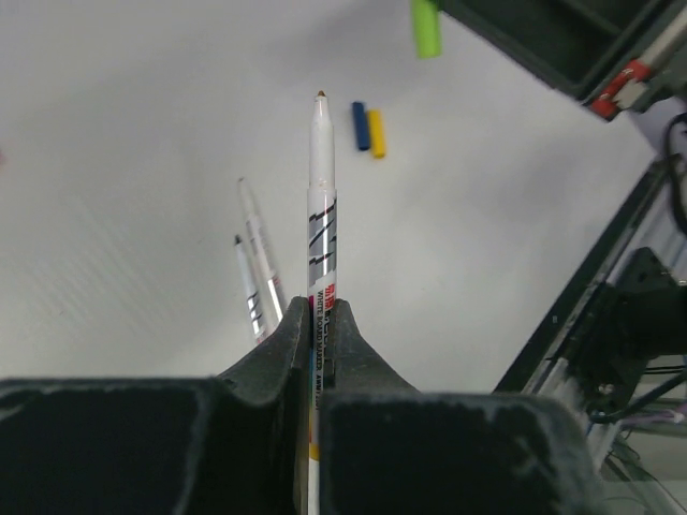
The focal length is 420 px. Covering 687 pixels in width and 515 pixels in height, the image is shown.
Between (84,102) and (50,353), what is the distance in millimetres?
162

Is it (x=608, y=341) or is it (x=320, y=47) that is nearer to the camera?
(x=320, y=47)

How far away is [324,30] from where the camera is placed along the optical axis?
0.370m

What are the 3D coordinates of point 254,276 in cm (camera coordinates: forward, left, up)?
(28.8, 6.0, -1.1)

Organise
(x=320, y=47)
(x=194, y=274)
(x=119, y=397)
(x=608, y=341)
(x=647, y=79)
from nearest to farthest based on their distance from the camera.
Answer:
(x=119, y=397), (x=647, y=79), (x=194, y=274), (x=320, y=47), (x=608, y=341)

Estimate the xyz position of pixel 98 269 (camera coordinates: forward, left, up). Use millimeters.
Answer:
(252, 148, -6)

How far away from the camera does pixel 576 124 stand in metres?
0.487

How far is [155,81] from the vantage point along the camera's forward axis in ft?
0.974

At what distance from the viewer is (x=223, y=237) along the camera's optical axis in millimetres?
288

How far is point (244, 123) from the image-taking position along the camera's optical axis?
0.316 m

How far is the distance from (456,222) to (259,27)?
0.771 feet

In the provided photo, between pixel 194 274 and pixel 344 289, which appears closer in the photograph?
pixel 194 274

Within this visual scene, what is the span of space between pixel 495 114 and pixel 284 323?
0.400 meters

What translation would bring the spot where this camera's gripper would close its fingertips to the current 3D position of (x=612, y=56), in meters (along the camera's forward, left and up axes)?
(0.003, -0.098, 0.093)

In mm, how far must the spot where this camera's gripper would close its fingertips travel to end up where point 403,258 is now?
200

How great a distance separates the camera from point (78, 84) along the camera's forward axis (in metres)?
0.275

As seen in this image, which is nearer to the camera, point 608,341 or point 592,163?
point 608,341

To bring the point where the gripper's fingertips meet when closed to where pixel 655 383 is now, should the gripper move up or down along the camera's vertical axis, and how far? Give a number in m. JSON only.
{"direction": "down", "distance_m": 0.102}

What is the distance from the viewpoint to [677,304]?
363 millimetres

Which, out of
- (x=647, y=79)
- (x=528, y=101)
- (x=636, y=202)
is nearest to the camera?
(x=647, y=79)

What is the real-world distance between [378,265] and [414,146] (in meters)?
0.122

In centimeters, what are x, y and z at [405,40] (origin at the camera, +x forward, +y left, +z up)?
(40.8, -6.1, 21.5)

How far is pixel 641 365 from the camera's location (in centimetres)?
40.3

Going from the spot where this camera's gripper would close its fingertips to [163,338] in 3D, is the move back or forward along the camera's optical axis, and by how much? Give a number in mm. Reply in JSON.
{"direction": "forward", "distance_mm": 108}

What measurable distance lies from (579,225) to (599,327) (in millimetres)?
110

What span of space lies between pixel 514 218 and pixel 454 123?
0.108m

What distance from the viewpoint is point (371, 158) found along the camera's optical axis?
0.355 meters
